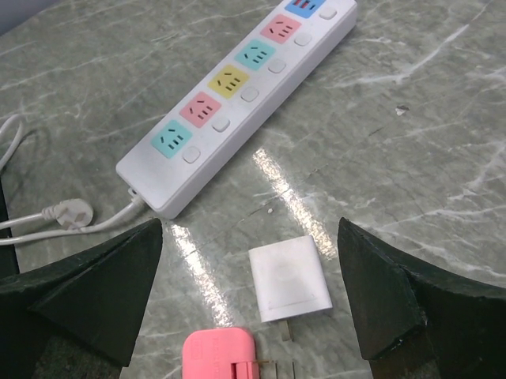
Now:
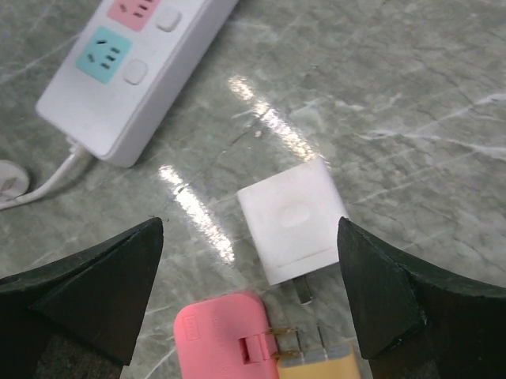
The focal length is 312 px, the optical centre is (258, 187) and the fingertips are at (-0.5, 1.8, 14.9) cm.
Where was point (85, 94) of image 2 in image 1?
[153, 163]
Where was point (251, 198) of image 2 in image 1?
[258, 256]
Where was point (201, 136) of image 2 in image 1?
[228, 206]
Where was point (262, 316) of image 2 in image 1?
[252, 348]
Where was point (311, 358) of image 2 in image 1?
out of view
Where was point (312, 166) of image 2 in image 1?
[305, 241]
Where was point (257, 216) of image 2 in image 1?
[260, 270]
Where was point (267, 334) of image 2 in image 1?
[253, 363]
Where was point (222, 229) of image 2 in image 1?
[232, 277]
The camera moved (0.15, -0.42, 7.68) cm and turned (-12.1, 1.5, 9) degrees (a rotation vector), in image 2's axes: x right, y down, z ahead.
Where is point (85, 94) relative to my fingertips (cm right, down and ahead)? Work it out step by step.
In image 1: (153, 163)
Lens distortion: small
Without the rotation = (153, 163) rotated by (12.1, -1.5, -9) degrees = (132, 113)
Disparity in x = 132 − 85 = 47 px
Pixels from centre = 132 − 258 = -126 px
Depth = (focal length × move right − pixels from centre × move ahead) ÷ disparity = (312 × 0.15 − (-126) × 7.68) ÷ 47 = (46.8 − (-967.68)) ÷ 47 = 1014.48 ÷ 47 = 21.6 cm
Right of the camera ≈ -12.2 cm
Down from the camera ≈ -6.5 cm
From the fingertips = (right, down, depth) − fingertips = (-12.2, -6.5, 21.6) − (-0.5, 1.8, 14.9) = (-11.7, -8.3, 6.7) cm
Is that point where the fingertips would close? no
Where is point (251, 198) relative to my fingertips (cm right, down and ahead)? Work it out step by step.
In image 1: (258, 256)
Lens distortion: small
Without the rotation = (258, 256) rotated by (12.1, -1.5, -9) degrees = (255, 189)
Disparity in y = 189 − 198 = -9 px, too small to triangulate
Estimated depth ≈ 17.5 cm
Right of the camera = (x − centre x) × depth ÷ focal length = (251 − 258) × 17.5 ÷ 312 = -0.4 cm
Down from the camera = (y − centre y) × depth ÷ focal length = (198 − 187) × 17.5 ÷ 312 = 0.6 cm
From the fingertips = (right, down, depth) − fingertips = (-0.4, 0.6, 17.5) − (-0.5, 1.8, 14.9) = (0.1, -1.2, 2.6) cm
Is that point where the fingertips would close? no
